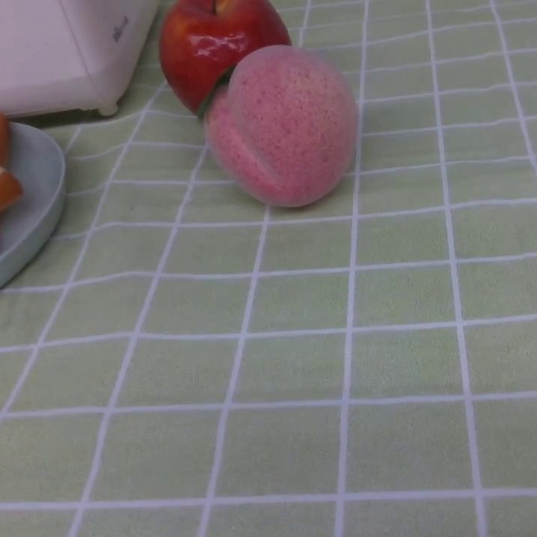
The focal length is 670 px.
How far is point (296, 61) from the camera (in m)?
0.33
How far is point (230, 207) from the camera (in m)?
0.38
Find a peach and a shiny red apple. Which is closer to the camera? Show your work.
Peach: at (280, 120), depth ≈ 32.6 cm
Shiny red apple: at (214, 30), depth ≈ 39.0 cm
Compare the depths: 32.6 < 39.0
Closer: peach
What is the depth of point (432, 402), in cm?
27.1
